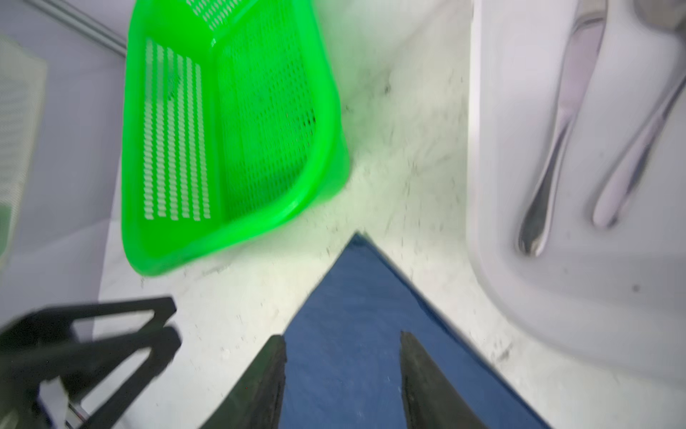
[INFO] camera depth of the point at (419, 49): 22.2 centimeters
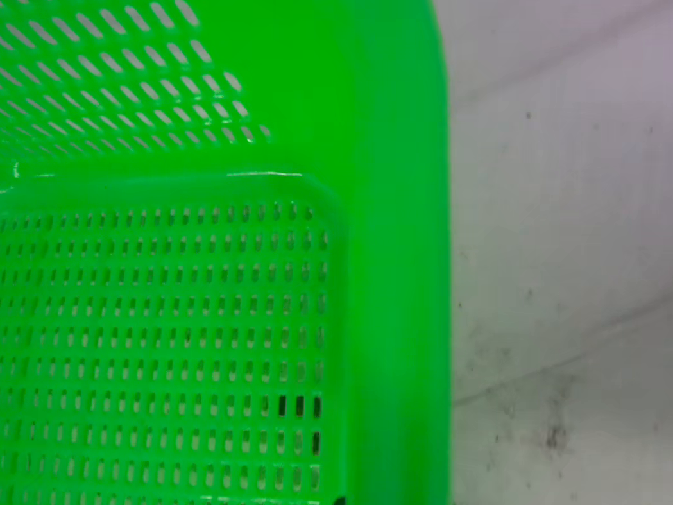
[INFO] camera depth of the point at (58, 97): 15.6 centimeters
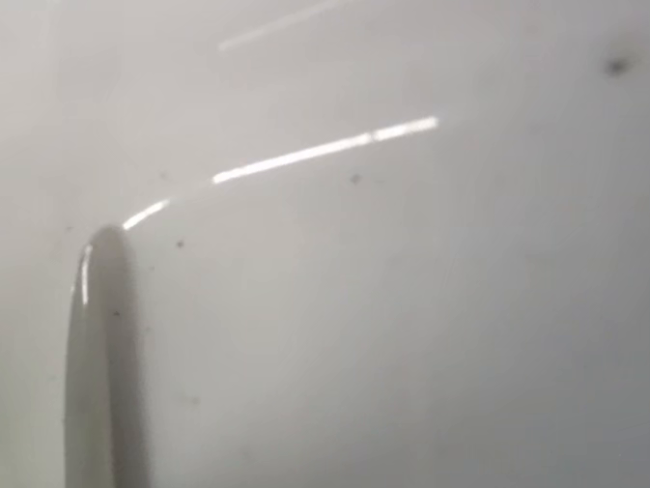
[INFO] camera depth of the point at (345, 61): 6.8 centimeters
